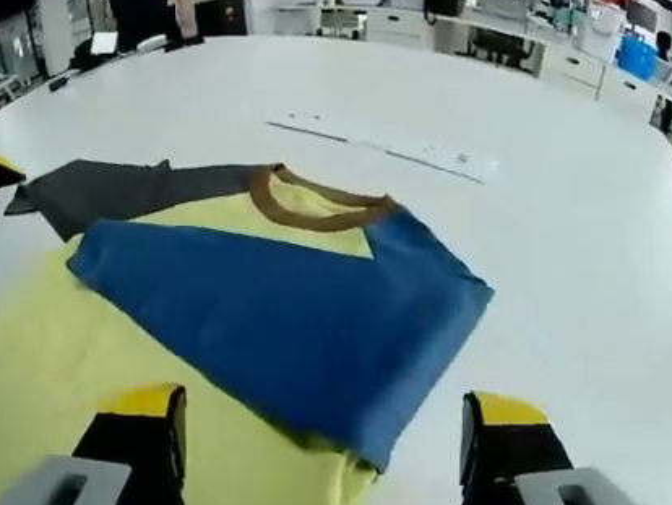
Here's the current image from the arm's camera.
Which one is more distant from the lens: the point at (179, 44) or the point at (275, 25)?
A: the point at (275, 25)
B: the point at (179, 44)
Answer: A
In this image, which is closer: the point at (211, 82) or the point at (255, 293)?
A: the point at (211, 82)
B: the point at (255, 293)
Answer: B
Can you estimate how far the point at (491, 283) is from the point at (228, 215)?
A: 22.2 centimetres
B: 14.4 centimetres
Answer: A
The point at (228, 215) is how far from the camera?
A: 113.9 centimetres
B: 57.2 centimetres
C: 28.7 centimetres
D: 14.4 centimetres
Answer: C
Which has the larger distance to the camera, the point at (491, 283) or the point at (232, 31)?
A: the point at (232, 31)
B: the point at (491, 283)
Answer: A
